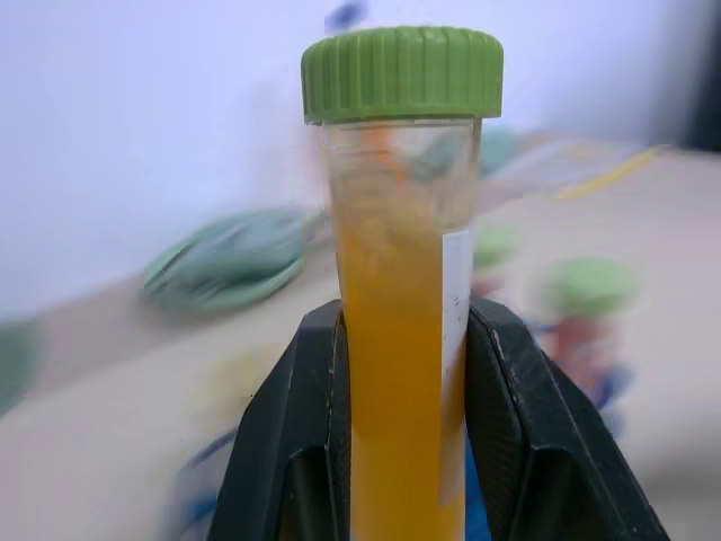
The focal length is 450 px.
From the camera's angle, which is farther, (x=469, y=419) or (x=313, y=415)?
(x=469, y=419)

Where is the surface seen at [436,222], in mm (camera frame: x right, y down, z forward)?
(12, -8, 73)

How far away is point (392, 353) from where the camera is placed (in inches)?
3.14

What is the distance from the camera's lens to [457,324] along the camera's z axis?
0.260ft

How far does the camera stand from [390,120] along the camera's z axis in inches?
2.67

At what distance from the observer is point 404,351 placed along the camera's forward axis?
79 mm

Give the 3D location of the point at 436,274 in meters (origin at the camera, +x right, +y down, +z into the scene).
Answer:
(0.013, 0.000, 0.075)

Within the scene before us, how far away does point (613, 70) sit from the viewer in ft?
2.75

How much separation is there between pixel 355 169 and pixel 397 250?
0.01 m

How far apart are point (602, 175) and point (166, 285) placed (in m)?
0.57

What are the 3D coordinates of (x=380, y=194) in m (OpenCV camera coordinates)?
(0.003, -0.013, 0.073)

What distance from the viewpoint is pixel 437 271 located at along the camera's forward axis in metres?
0.07

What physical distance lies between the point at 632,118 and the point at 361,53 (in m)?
1.05

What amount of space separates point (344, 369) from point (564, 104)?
2.911ft

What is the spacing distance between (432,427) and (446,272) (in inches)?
1.19

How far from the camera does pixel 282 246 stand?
44.8 cm

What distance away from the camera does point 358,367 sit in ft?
0.28

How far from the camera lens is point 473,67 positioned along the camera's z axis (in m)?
0.07

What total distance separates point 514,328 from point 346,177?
38 millimetres
